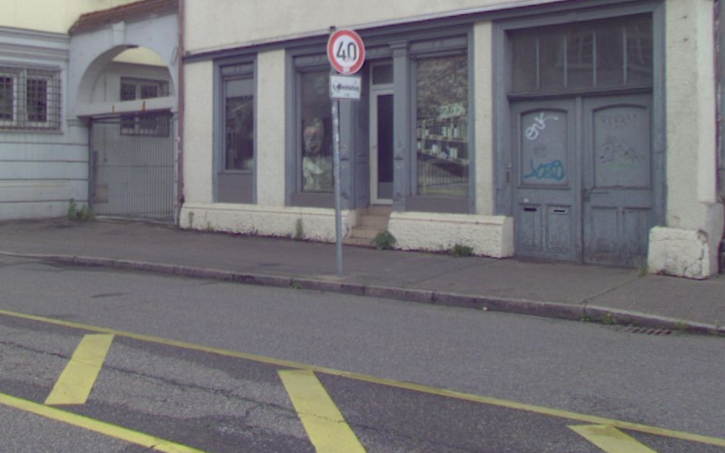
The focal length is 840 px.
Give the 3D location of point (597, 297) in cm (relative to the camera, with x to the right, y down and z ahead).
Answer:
(251, 73, 984)

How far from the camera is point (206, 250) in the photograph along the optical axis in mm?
13925

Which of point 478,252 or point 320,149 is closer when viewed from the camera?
point 478,252

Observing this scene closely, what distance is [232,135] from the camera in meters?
16.5

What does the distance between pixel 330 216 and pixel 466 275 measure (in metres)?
4.00

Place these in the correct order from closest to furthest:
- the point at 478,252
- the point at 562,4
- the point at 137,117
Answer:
the point at 562,4, the point at 478,252, the point at 137,117

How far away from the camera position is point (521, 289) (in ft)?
33.4

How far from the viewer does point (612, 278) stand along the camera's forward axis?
11.2 meters

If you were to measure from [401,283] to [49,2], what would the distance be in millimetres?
13278

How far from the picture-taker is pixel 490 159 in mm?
13003

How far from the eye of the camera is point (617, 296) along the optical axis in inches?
387

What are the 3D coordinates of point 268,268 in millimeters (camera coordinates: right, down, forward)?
(-1338, 572, 11900)

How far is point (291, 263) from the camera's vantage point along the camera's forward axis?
12323 millimetres

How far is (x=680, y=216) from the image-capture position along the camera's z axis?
11.4 meters

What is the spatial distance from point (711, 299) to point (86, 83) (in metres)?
15.0

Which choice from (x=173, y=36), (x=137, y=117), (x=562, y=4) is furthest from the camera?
(x=137, y=117)

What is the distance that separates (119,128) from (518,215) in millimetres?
12143

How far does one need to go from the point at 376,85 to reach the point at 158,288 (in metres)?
6.13

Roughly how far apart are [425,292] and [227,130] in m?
7.89

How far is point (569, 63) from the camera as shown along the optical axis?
40.8 feet

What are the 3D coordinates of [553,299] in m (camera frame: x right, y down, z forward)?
(2.01, 0.74, 9.65)

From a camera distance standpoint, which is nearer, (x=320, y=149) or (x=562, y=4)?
(x=562, y=4)

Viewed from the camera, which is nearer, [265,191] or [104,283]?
[104,283]
